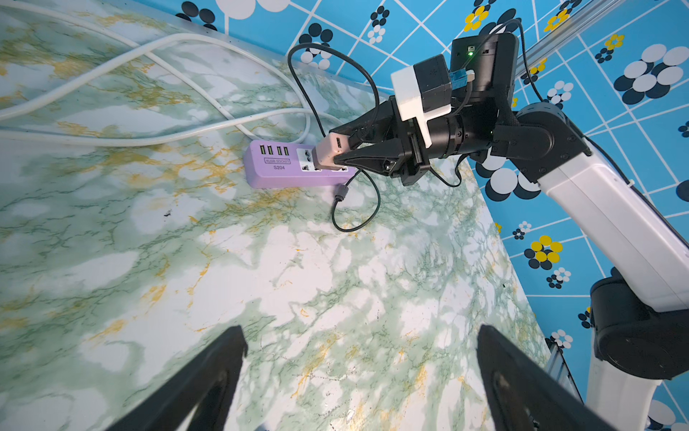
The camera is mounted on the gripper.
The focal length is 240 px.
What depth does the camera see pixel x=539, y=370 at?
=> Roughly 0.071 m from the viewpoint.
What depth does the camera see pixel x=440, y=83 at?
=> Roughly 0.196 m from the viewpoint.
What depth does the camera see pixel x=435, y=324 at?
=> Roughly 0.429 m from the viewpoint.
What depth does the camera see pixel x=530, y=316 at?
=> Roughly 0.668 m from the viewpoint.
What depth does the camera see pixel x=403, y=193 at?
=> Roughly 0.523 m from the viewpoint.
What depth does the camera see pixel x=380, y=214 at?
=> Roughly 0.451 m from the viewpoint.
